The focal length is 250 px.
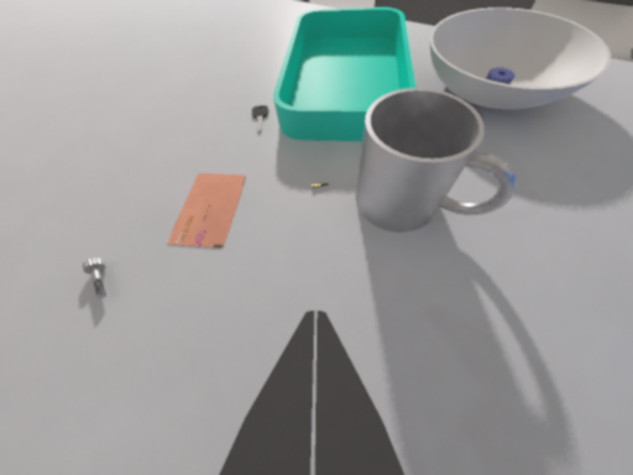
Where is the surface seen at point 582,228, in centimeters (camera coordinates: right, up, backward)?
(22.6, 0.8, -21.1)

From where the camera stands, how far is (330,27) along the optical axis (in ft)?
1.248

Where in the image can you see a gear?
[501,76]

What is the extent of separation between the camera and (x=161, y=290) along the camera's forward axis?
8.02 inches

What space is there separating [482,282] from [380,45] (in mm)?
372

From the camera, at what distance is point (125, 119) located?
1.052ft

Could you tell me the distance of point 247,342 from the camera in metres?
0.181

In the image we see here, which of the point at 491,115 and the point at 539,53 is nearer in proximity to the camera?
the point at 491,115

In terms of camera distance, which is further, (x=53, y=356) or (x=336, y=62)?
(x=336, y=62)

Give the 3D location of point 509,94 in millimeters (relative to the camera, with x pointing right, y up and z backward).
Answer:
(187, 138, -239)

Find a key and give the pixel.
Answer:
(260, 114)

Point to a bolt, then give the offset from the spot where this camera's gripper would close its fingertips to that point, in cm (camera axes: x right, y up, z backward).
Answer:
(95, 271), offset (-18.2, 0.5, -9.6)

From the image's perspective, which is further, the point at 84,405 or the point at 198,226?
the point at 198,226

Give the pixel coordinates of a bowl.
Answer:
(519,50)

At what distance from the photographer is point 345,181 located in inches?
9.84

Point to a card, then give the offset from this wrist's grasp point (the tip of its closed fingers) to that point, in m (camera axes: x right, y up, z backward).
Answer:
(208,210), offset (-0.104, 0.059, -0.132)

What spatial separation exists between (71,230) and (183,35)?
15.54 inches

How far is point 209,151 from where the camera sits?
282 millimetres

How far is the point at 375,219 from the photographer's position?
0.215 meters

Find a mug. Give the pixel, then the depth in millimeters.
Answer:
(417, 182), 162 millimeters

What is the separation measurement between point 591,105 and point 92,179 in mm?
568

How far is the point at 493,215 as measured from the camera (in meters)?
0.221

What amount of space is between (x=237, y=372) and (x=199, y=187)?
180 millimetres
